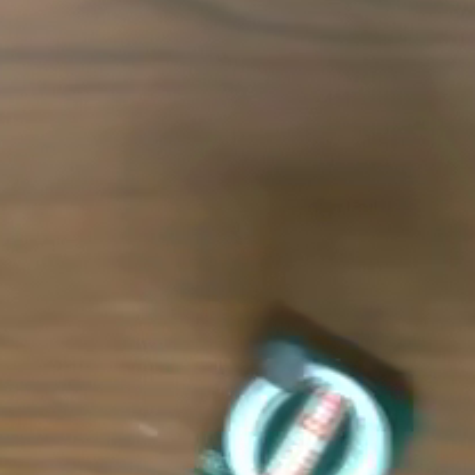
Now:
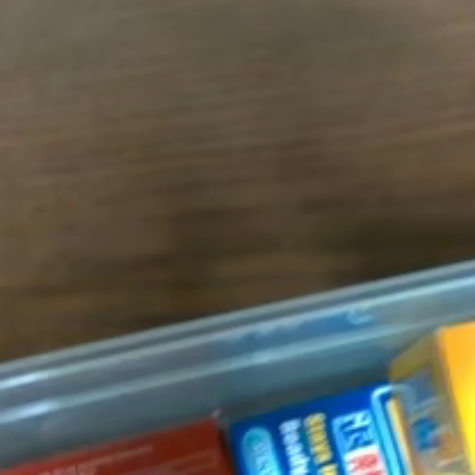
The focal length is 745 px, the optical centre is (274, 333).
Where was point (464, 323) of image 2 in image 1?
out of view
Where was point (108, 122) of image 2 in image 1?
out of view
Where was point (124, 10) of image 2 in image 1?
out of view
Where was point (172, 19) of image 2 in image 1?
out of view
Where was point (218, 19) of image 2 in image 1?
out of view
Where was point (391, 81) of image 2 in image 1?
out of view
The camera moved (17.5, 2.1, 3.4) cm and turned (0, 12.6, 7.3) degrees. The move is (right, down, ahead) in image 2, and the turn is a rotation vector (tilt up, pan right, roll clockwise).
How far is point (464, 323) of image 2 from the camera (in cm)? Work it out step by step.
In image 1: out of view, so can't triangulate
Depth ≈ 20.1 cm
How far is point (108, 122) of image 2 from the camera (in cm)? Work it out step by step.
In image 1: out of view, so can't triangulate
Depth ≈ 29.3 cm
